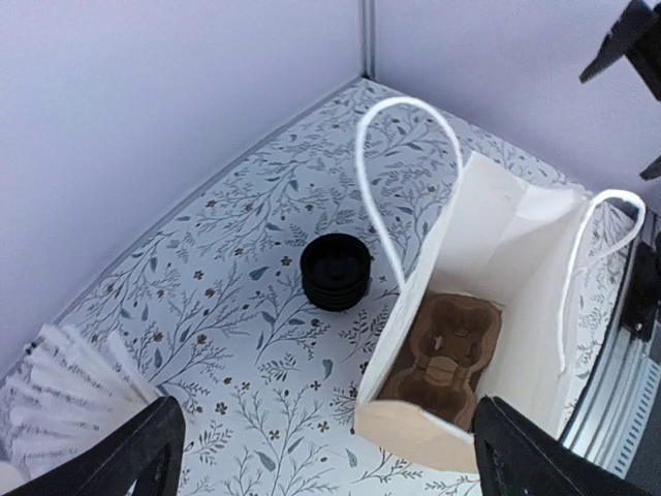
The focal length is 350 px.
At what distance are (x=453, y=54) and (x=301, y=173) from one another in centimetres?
42.6

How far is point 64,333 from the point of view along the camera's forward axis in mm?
242

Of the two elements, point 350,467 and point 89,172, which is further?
point 89,172

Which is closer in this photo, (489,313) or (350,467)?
(350,467)

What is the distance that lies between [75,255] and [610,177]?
1035mm

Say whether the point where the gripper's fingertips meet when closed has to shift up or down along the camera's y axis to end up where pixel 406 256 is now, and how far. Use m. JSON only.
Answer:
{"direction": "up", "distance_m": 0.031}

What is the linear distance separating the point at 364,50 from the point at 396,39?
0.094 meters

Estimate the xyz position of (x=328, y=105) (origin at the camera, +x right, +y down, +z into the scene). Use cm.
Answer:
(0.4, -30.6, 74.7)

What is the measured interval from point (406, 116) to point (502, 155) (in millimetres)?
219

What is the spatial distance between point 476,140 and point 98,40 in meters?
0.689

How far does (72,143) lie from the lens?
40.4 centimetres

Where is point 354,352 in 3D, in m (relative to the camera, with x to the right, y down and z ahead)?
(0.036, 0.144, 0.446)

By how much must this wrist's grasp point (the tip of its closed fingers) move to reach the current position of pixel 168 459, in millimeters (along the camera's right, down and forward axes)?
(-46, 10, -12)

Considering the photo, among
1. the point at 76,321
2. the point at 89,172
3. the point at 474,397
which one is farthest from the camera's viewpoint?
the point at 76,321

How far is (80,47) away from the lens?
1.107ft

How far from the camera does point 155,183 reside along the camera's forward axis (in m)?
0.567

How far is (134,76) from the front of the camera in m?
0.429

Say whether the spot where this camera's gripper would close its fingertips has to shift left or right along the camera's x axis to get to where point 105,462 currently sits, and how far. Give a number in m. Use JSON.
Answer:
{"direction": "left", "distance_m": 0.048}

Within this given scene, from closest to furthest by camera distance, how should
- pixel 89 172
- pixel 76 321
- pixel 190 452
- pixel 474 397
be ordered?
1. pixel 474 397
2. pixel 190 452
3. pixel 89 172
4. pixel 76 321

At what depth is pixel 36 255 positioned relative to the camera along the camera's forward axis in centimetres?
43.3

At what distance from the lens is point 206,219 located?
591 millimetres

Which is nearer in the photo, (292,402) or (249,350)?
(292,402)

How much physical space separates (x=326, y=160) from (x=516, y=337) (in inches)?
18.12

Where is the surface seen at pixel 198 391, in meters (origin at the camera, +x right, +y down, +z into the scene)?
(-0.174, 0.200, 0.427)

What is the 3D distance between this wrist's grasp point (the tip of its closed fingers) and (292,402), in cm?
35.6

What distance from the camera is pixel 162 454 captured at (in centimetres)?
8.0

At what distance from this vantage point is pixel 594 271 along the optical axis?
0.471 meters
